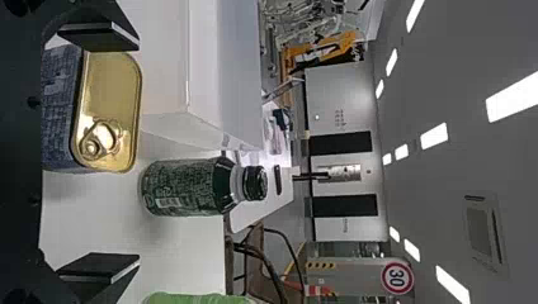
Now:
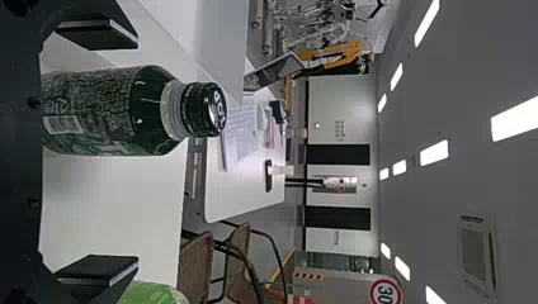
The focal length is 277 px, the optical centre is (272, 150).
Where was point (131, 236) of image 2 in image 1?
[196, 260]
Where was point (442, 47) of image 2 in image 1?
[434, 31]
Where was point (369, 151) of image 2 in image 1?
[371, 137]
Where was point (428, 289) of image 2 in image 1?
[438, 268]
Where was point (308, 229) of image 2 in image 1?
[317, 220]
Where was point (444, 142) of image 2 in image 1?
[443, 125]
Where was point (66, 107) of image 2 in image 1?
[170, 192]
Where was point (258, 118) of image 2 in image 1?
[264, 129]
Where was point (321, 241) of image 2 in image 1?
[331, 230]
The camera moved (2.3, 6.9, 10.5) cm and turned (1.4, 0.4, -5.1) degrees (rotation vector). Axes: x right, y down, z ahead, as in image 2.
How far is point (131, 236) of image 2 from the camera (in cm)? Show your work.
Match in image 1: (196, 260)
Lens distortion: small
Corrected for the turn = (196, 260) rotated by (-1.4, -0.4, 5.1) degrees = (183, 261)
Disparity in x = 183 - 131 = 52 px
Pixels from centre = 183 - 272 = -89 px
Depth = (focal length * move right - pixels from centre * move ahead) / disparity = (277 * 2.3 - (-89) * 10.5) / 52 = (637.1 - (-934.5)) / 52 = 1571.6 / 52 = 30.2 cm
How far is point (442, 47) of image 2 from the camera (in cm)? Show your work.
Match in image 1: (434, 31)
Lens distortion: small
Corrected for the turn = (434, 31) rotated by (-1.4, -0.4, 5.1) degrees = (439, 54)
Disparity in y = 54 - 47 = 7 px, too small to triangulate
Depth by eye ~ 416.6 cm
